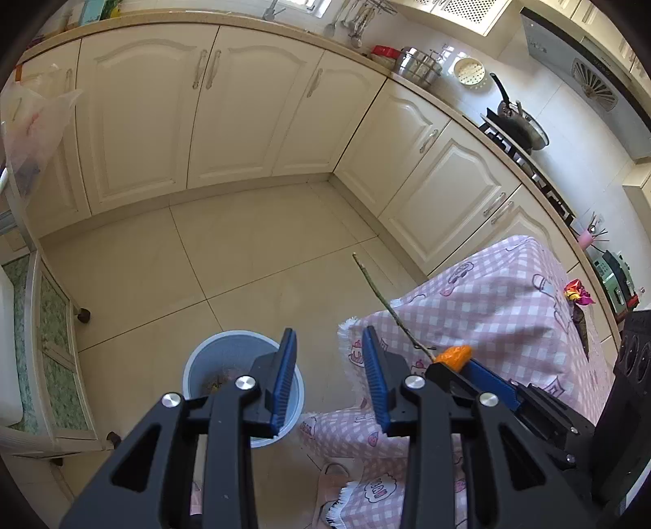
**Question:** Is point (159, 274) less than 34cm away from where the picture was taken? Return JSON.
**Answer:** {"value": false}

**Question:** Next: depth of point (171, 156) minus depth of point (171, 400). I need it in cm. Return JSON.
**Answer:** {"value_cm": 64.4}

**Question:** Determine the distance from point (226, 289) to point (171, 400). I need it in cm. Return JSON.
**Answer:** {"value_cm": 81.7}

**Question:** what is distance between point (182, 130) and point (171, 156)
I need it in cm. Return JSON.
**Answer:** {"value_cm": 11.1}

**Question:** State how much farther from the camera point (131, 185) is than point (529, 285). I need it in cm. Return JSON.
**Answer:** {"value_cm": 44.3}

